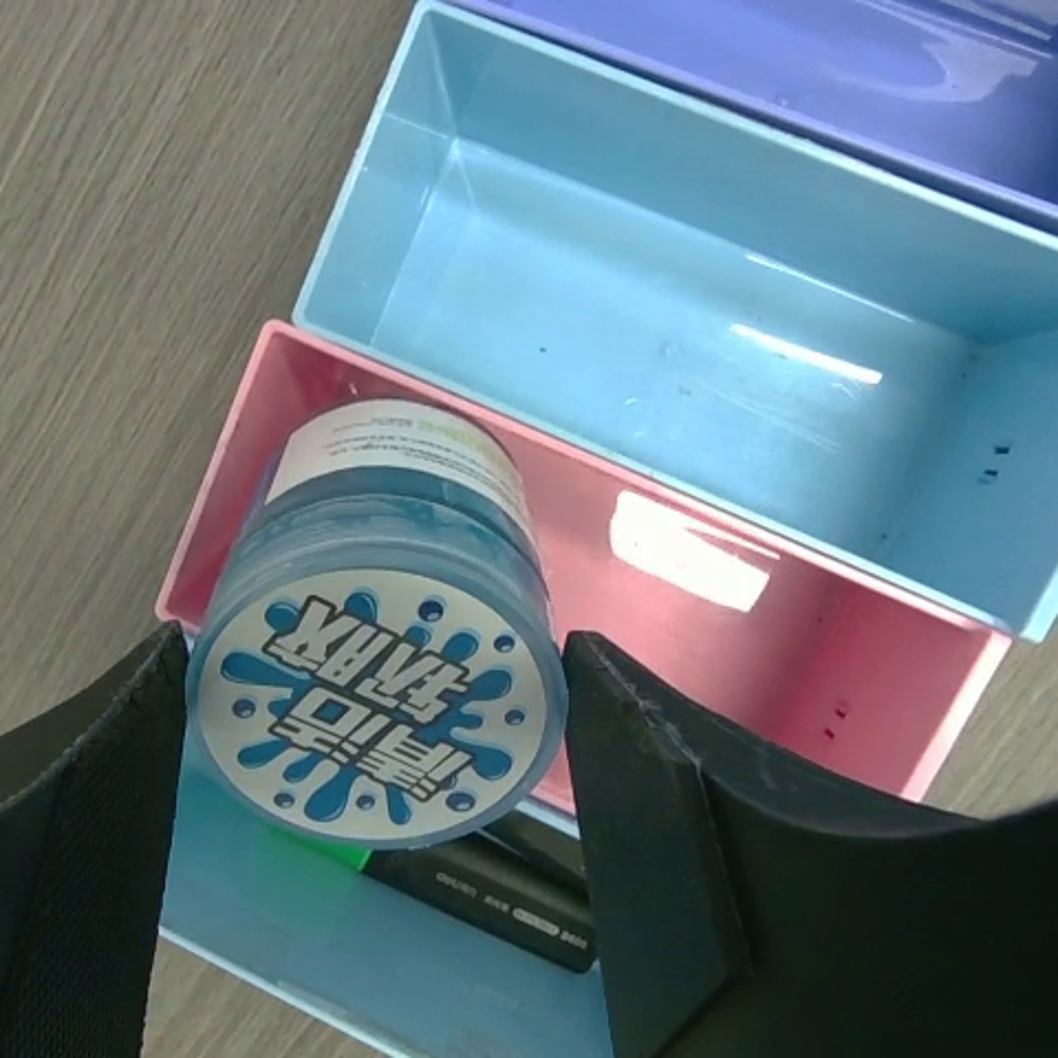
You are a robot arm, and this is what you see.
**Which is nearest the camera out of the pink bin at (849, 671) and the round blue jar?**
the round blue jar

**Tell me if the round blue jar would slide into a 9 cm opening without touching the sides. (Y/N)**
Y

